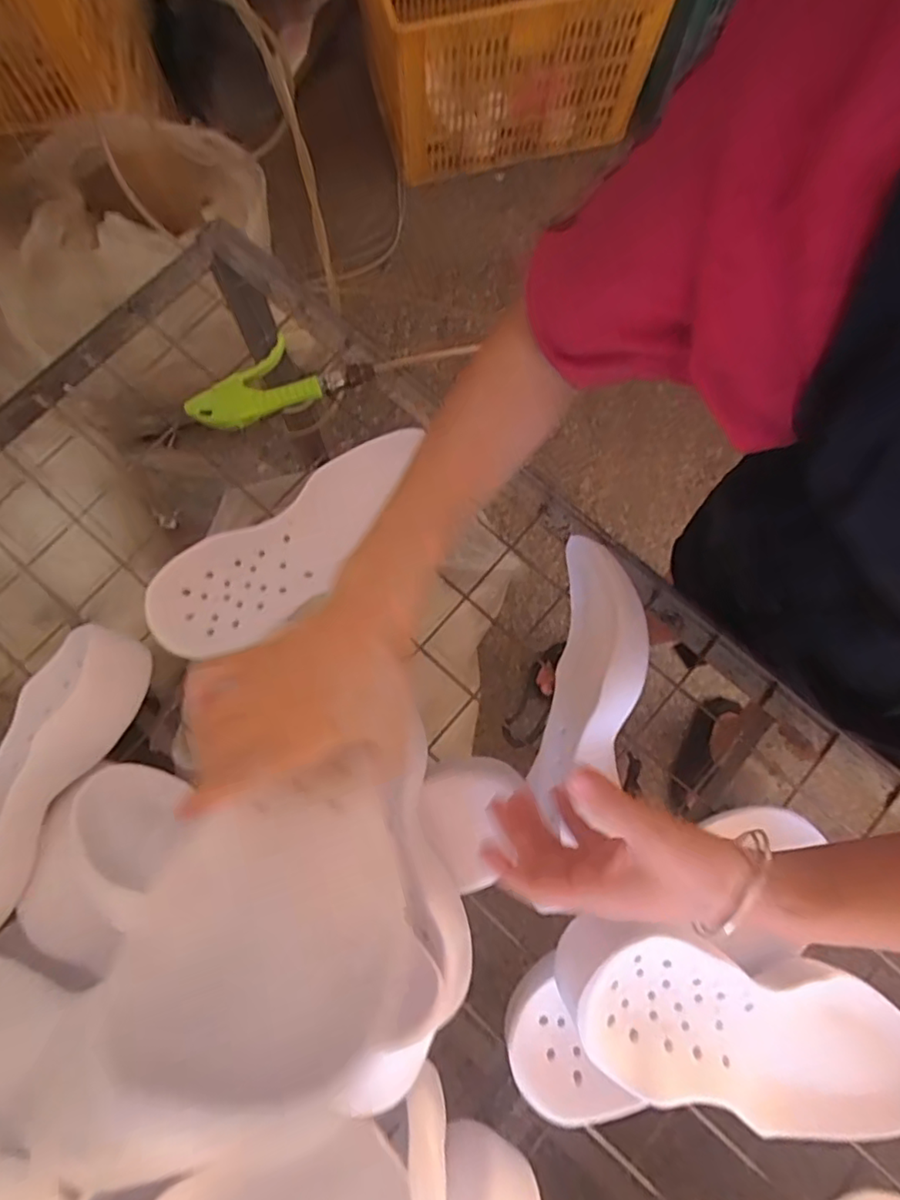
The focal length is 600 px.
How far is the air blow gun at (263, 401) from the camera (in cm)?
59.7
